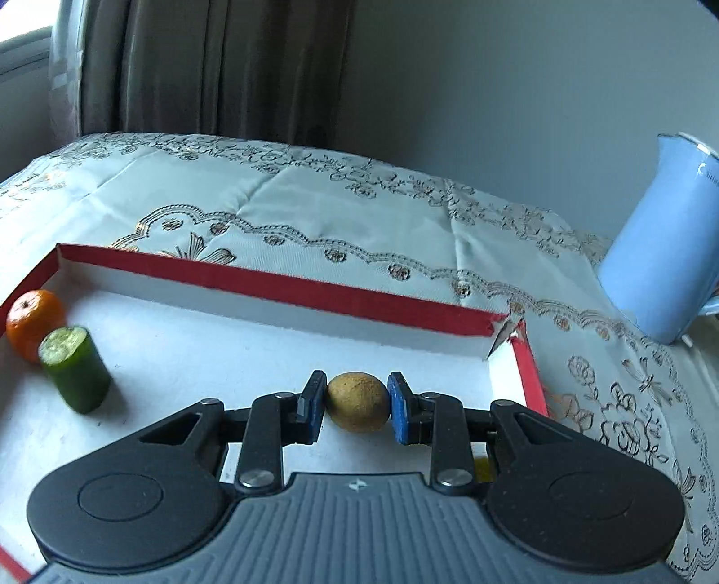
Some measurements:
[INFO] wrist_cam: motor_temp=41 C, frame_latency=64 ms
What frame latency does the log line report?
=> The log line reports a frame latency of 64 ms.
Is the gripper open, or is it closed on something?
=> The gripper is closed on a round tan object.
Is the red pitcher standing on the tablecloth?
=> The pitcher is blue, not red.
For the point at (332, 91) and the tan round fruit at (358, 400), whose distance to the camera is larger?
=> point at (332, 91)
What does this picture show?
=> A gripper holds a round tan object above a white box with red edges, which sits on a patterned tablecloth with an orange fruit and a green cut piece inside it and a blue pitcher nearby.
